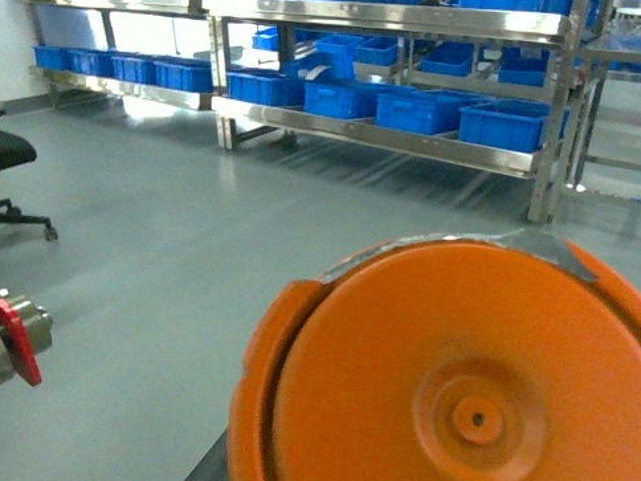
From the viewpoint of this photo, the spot at 466,387 is 7.8cm away.
The spot at 272,469 sits 7.4cm from the camera.
Straight-line distance, the spot at 339,429 to the spot at 272,469: 1.1cm.
The depth of the spot at 484,392 is 7.7cm.
